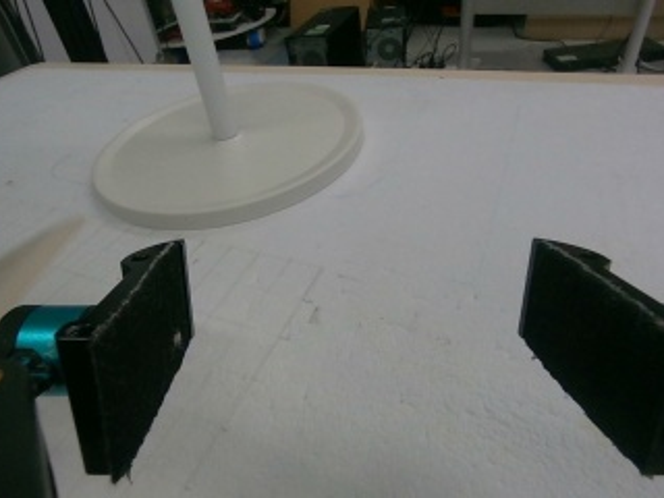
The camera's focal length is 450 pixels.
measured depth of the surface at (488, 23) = 101.1 in
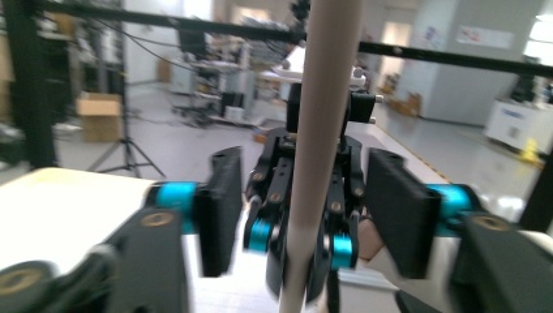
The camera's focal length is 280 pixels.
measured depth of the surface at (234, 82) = 144.8 in
